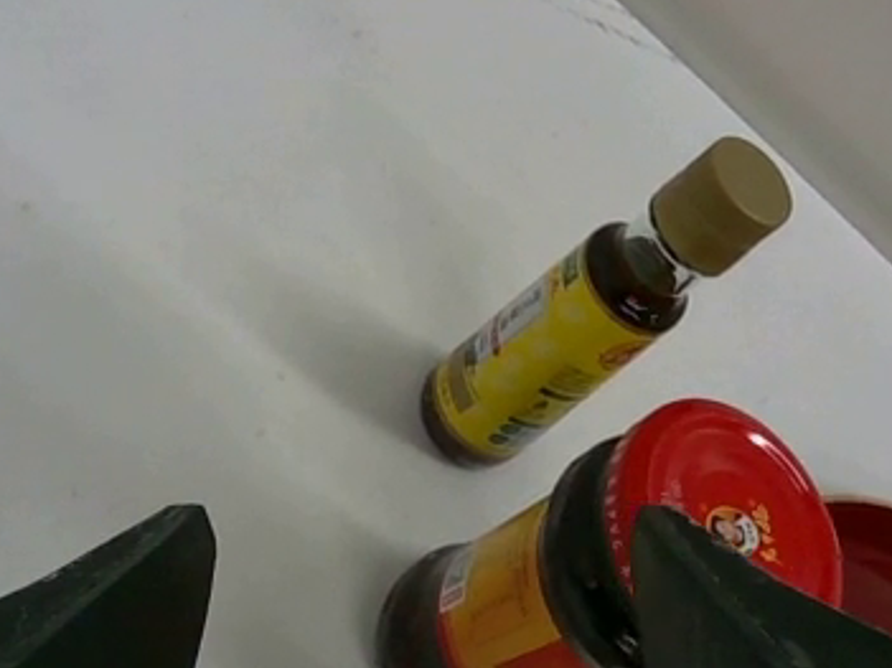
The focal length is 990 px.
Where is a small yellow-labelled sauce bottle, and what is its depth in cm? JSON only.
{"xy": [616, 290], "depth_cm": 28.1}
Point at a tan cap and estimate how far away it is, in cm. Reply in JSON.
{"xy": [725, 201], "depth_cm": 24.9}
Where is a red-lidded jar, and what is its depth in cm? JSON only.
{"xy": [504, 633], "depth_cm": 25.4}
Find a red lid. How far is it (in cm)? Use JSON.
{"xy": [697, 455], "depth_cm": 22.7}
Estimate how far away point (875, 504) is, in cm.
42.9
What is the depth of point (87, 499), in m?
0.29
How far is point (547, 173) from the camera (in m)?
0.46
